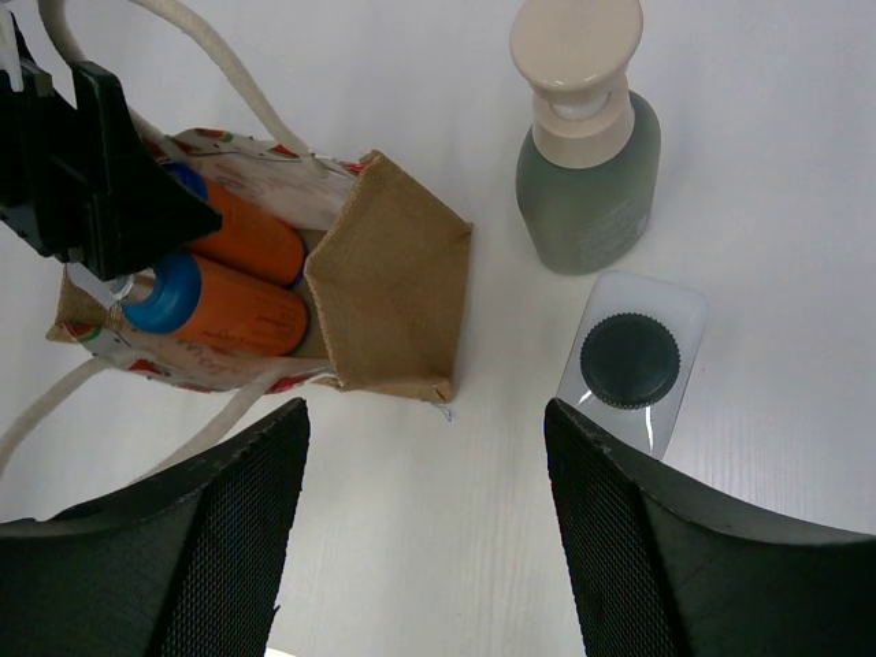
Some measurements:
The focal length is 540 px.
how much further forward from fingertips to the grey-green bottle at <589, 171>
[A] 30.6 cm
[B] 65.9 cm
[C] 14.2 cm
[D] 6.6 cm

[C] 14.2 cm

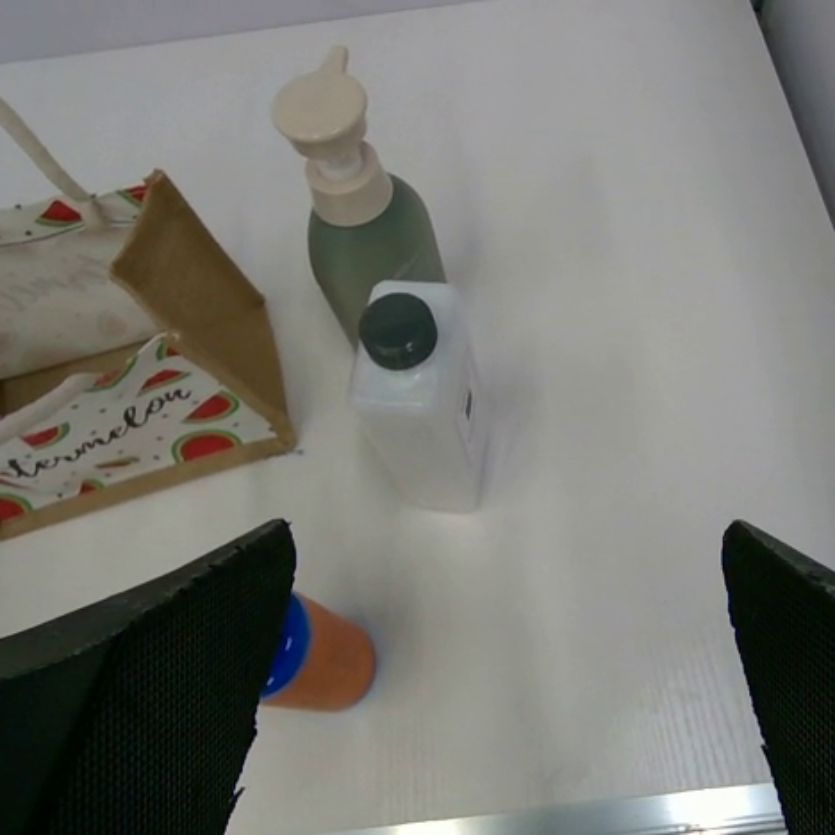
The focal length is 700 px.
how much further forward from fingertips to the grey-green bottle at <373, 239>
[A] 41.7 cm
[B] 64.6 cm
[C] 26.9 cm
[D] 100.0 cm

[C] 26.9 cm

